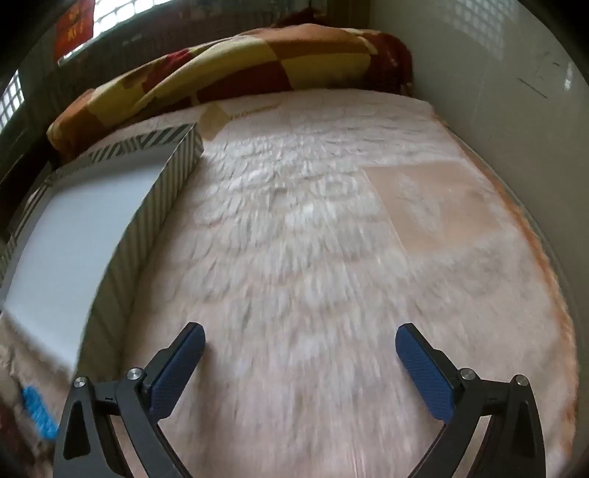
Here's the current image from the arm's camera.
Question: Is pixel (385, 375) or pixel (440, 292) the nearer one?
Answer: It looks like pixel (385, 375) is nearer.

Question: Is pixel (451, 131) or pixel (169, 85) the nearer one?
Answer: It looks like pixel (169, 85) is nearer.

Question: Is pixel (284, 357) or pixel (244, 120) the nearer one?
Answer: It looks like pixel (284, 357) is nearer.

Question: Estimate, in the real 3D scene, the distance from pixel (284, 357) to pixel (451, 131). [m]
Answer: Roughly 0.343 m.

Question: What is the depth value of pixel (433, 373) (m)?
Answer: 0.067 m or so.

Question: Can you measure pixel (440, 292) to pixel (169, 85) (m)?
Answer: That's roughly 0.368 m.

